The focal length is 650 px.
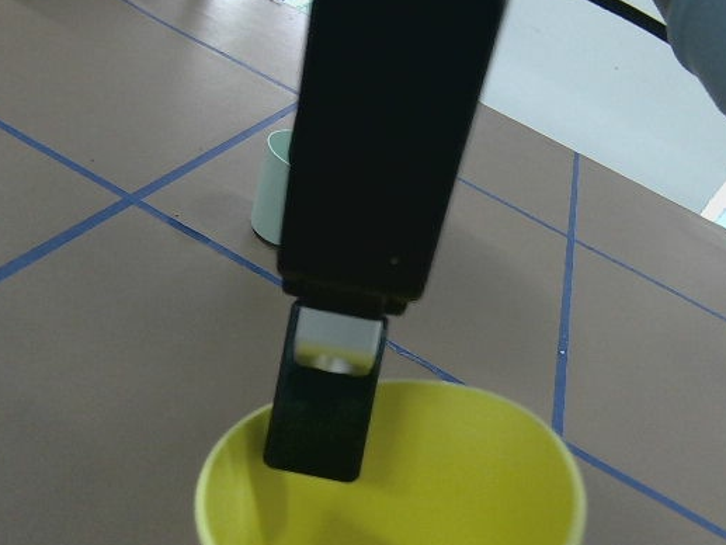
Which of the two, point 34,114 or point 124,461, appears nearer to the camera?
point 124,461

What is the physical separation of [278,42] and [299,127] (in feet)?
3.107

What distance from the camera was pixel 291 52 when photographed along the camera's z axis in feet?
3.308

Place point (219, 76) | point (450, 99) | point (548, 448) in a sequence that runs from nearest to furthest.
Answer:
point (450, 99) < point (548, 448) < point (219, 76)

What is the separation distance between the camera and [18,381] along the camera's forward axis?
367 millimetres

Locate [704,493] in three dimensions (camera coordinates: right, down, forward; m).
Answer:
(0.280, 0.181, 0.548)

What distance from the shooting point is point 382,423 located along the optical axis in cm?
20.1

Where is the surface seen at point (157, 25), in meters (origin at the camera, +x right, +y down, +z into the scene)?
(-0.279, -0.336, 0.871)

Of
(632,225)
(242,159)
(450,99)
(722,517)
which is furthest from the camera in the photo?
(632,225)

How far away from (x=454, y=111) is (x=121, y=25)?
2.687ft

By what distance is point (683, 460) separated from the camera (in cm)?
57.3

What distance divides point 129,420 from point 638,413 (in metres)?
0.446

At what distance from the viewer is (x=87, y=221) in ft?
1.643

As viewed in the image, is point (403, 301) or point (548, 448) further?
point (548, 448)

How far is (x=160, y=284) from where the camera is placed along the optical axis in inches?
18.85

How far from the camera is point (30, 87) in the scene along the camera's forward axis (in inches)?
24.37

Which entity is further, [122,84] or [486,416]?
[122,84]

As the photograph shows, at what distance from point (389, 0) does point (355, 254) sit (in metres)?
0.054

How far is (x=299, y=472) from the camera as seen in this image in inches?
6.66

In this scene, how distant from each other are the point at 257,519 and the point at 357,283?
78 millimetres

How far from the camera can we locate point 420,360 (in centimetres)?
53.4

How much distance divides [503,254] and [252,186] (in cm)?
29.6

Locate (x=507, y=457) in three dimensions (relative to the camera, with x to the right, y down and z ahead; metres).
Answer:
(0.043, 0.055, 0.196)
